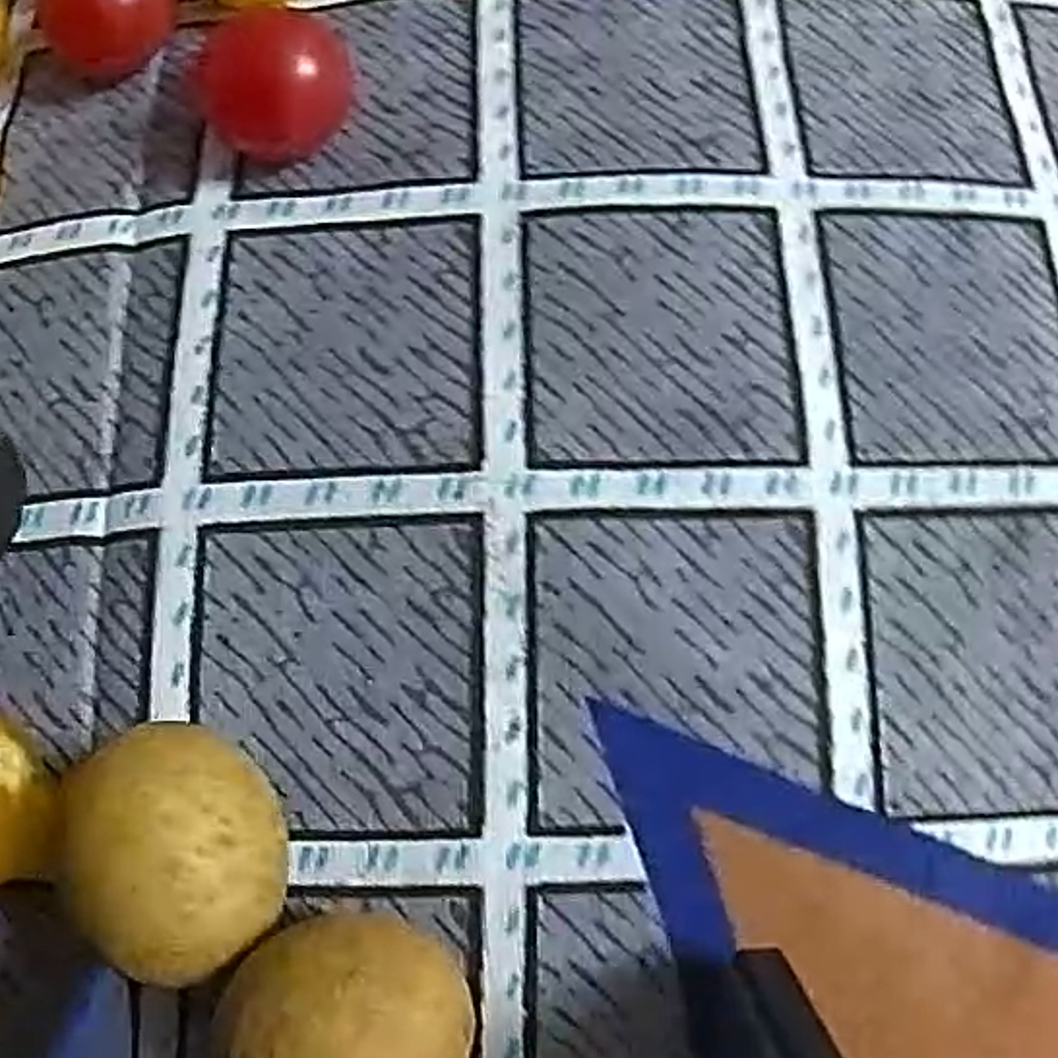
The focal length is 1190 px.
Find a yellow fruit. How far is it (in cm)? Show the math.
Location: (167, 820)
Endpoints: (106, 747), (236, 955)
Apparent span = √((236 − 106)² + (955 − 747)²) = 245 px
True span ≈ 2.4 cm
Distance = focal length × true span ÷ apparent span = 1190 × 2.4 ÷ 245 = 11.7 cm
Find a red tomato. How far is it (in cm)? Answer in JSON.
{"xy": [274, 76], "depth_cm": 13.9}
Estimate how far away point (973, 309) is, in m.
0.137
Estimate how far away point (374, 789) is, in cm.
13.3
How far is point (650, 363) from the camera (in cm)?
14.0
